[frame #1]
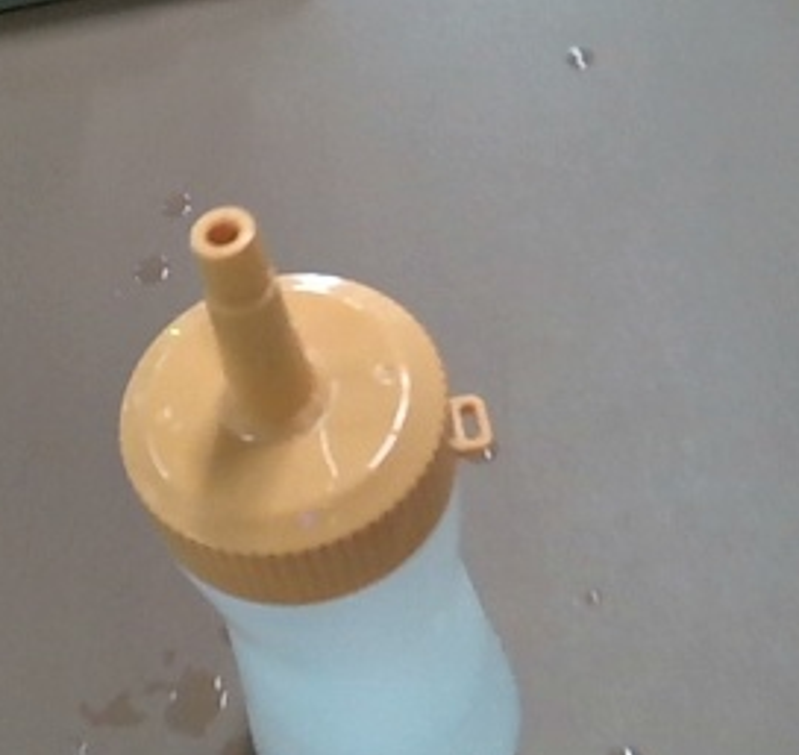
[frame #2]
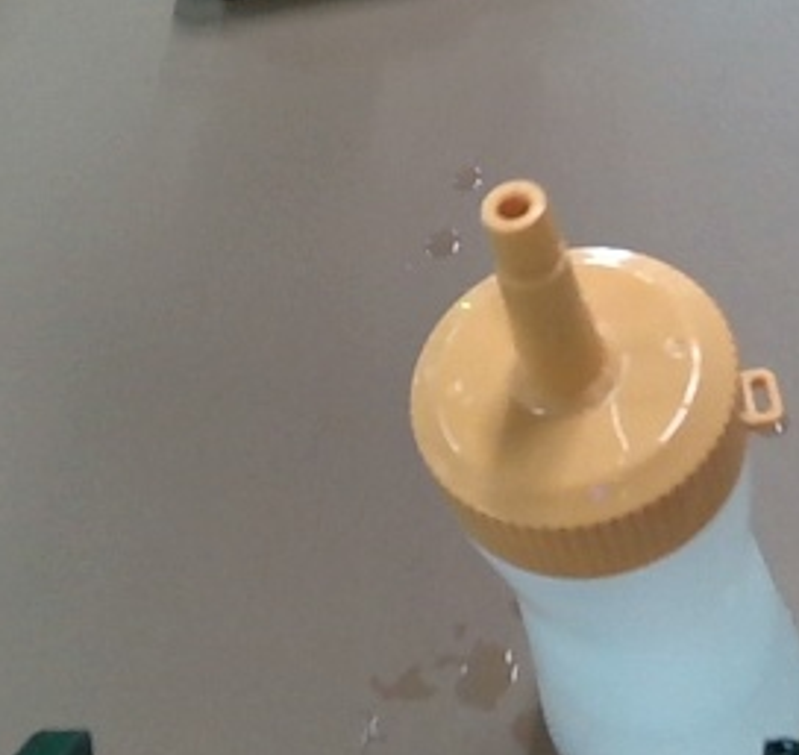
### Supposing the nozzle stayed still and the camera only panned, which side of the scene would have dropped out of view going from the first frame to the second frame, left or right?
right

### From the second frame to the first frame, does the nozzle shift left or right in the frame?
left

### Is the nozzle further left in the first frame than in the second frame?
yes

